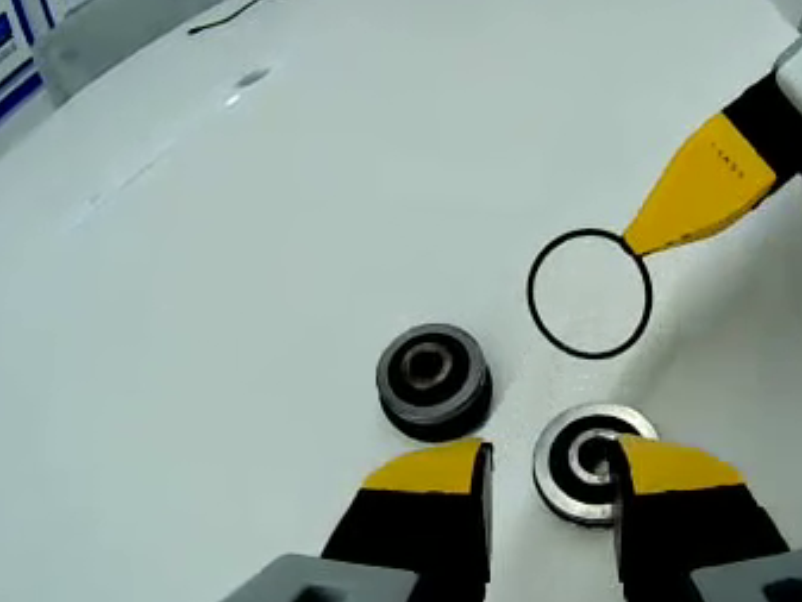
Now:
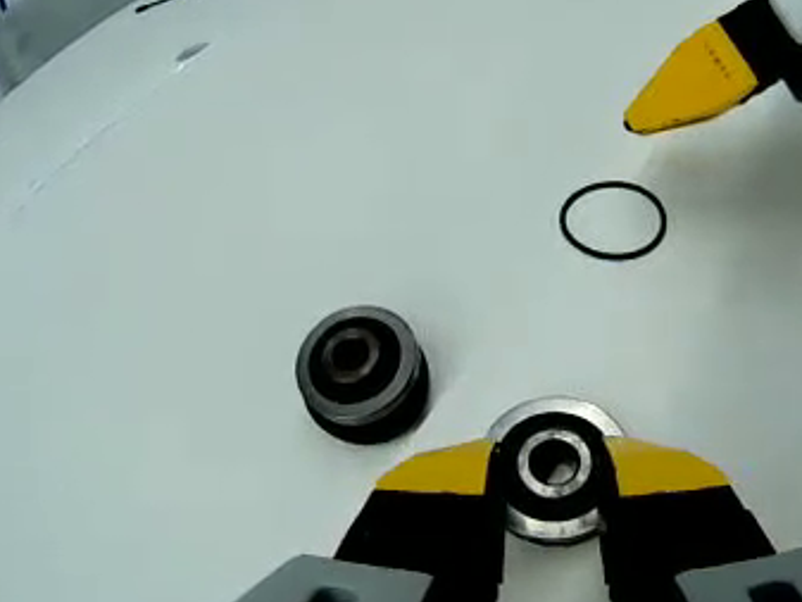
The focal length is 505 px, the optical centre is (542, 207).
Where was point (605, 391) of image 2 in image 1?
[646, 398]
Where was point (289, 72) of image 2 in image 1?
[351, 103]
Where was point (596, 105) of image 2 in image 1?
[640, 143]
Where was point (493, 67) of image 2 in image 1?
[545, 105]
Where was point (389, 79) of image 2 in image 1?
[448, 114]
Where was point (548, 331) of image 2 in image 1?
[597, 347]
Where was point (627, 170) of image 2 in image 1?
hidden
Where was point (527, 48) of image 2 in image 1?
[576, 87]
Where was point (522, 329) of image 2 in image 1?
[574, 345]
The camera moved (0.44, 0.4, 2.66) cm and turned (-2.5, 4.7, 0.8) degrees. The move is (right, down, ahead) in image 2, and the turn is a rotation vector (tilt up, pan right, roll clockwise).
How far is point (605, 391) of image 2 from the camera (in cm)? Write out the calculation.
In image 1: (646, 398)
Lens distortion: too large to triangulate
Estimated depth: about 15.4 cm
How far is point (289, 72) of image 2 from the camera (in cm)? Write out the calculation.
In image 1: (351, 103)
Lens distortion: too large to triangulate
Estimated depth: about 33.3 cm
